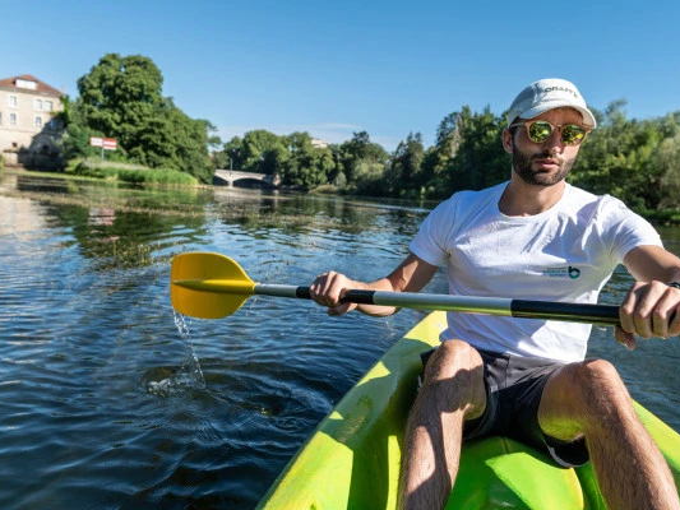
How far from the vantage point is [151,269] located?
9.26 m

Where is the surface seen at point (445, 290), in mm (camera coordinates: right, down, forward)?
(2073, 687, 9749)

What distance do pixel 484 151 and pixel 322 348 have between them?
65.1 meters

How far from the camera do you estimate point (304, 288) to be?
2.75 meters

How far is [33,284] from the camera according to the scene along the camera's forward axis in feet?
24.1

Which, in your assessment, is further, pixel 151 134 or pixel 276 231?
pixel 151 134

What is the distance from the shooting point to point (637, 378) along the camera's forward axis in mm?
5595

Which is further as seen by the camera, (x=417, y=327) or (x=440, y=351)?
(x=417, y=327)

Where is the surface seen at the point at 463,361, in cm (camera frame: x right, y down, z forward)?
(56, 48, 224)

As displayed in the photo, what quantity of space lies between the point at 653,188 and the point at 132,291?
43900 millimetres

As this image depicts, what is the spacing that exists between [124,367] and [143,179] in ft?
155

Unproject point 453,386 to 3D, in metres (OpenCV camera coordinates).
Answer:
(0.49, 0.57, 2.14)

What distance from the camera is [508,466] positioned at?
91.0 inches

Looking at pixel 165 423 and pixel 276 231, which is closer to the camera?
pixel 165 423

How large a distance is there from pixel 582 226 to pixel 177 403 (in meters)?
3.38

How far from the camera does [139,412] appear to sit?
13.1ft

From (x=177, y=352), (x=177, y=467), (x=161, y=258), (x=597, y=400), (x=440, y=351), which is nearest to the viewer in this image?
(x=597, y=400)

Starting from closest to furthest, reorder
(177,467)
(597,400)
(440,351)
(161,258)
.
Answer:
(597,400)
(440,351)
(177,467)
(161,258)

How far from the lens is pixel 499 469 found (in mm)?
2283

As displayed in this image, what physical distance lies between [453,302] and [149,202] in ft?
82.1

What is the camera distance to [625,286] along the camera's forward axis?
35.7 feet

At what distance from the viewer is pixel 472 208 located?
2.78 m

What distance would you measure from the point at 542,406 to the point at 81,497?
264 centimetres
